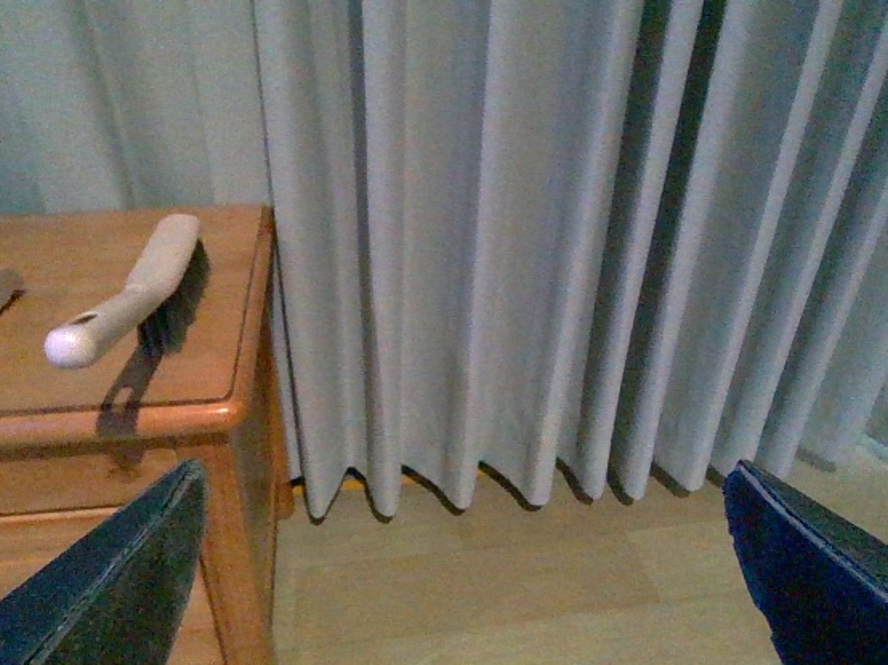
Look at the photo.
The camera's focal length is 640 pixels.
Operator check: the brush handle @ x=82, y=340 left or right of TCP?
left
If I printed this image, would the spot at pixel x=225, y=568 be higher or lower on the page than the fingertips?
Lower.
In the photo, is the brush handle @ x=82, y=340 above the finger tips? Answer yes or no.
Yes.
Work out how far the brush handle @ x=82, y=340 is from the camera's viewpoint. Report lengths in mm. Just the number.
318
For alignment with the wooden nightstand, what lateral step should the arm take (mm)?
left 276
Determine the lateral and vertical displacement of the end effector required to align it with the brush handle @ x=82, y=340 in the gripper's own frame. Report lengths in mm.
left 172 / down 89
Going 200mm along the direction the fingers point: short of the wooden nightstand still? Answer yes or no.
Yes.
